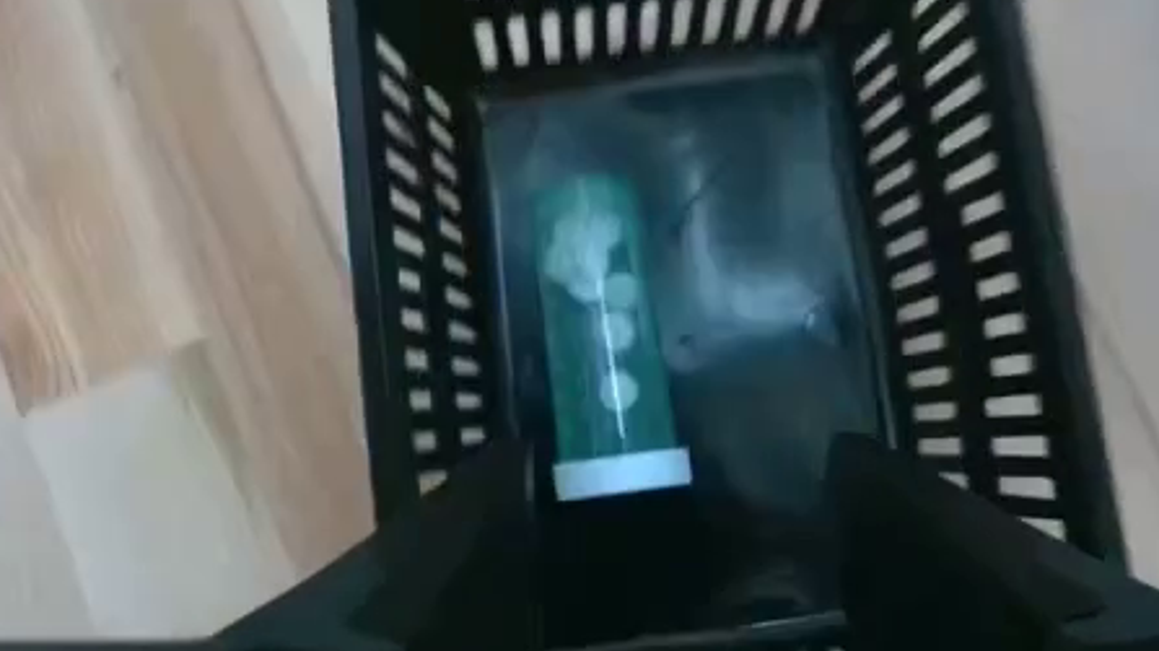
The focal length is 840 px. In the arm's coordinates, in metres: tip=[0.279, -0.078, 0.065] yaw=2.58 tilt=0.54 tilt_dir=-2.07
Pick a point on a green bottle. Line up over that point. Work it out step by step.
Green bottle: pixel (623, 455)
Where the gripper would land: (662, 479)
Offset right in the image ≈ -0.007 m
Offset up in the image ≈ 0.005 m
Image right, in the arm's axes = (cos(yaw), sin(yaw)) = (cos(2.58), sin(2.58)) = (-0.846, 0.533)
Image up, in the arm's axes = (-sin(yaw), cos(yaw)) = (-0.533, -0.846)
Move = offset right × image right + offset up × image up = -0.007 × (-0.846, 0.533) + 0.005 × (-0.533, -0.846) = (0.003, -0.008) m
Target = tip + move = (0.279, -0.078) + (0.003, -0.008) = (0.282, -0.086) m
Distance to move = √(0.003² + (-0.008)²) = 0.009 m
Lined up already (within 0.02 m)? 0.009 < 0.02, so yes
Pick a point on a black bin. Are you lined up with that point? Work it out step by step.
Black bin: pixel (722, 29)
Where the gripper would land: (662, 479)
Offset right in the image ≈ 0.014 m
Offset up in the image ≈ 0.095 m
Image right, in the arm's axes = (cos(yaw), sin(yaw)) = (cos(2.58), sin(2.58)) = (-0.846, 0.533)
Image up, in the arm's axes = (-sin(yaw), cos(yaw)) = (-0.533, -0.846)
Move = offset right × image right + offset up × image up = 0.014 × (-0.846, 0.533) + 0.095 × (-0.533, -0.846) = (-0.062, -0.073) m
Target = tip + move = (0.279, -0.078) + (-0.062, -0.073) = (0.217, -0.151) m
Distance to move = √((-0.062)² + (-0.073)²) = 0.096 m
Lined up (within 0.02 m)? 0.096 ≥ 0.02, so no
